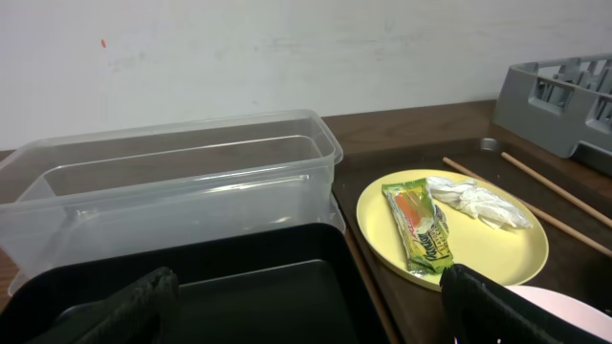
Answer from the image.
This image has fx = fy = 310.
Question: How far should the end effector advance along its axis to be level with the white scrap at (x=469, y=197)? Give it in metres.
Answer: 0.224 m

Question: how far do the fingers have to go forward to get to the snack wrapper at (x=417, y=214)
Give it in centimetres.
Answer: 22.2 cm

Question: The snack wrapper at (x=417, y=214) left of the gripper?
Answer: nope

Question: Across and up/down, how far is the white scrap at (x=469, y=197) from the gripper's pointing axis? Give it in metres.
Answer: right 0.177 m, then down 0.102 m

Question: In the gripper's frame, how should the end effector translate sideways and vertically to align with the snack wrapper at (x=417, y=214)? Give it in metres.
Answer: right 0.122 m, then down 0.123 m

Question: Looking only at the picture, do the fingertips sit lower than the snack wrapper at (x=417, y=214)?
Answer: yep

